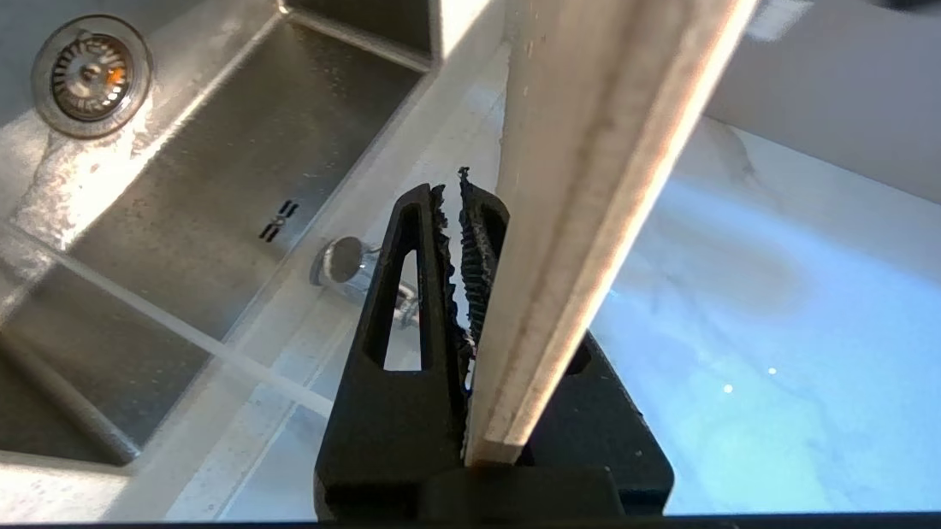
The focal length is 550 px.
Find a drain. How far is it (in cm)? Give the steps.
Pixel: (92, 64)
Edges: (46, 121), (135, 32)
Apparent span = sqrt((135 - 46)^2 + (121 - 32)^2) = 126 px
Real span: about 11.6 cm
Depth = focal length * real span / apparent span = 550 * 11.6 / 126 = 50.6 cm
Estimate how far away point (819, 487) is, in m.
0.493
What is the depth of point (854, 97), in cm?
58.6
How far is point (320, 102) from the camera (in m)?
0.618
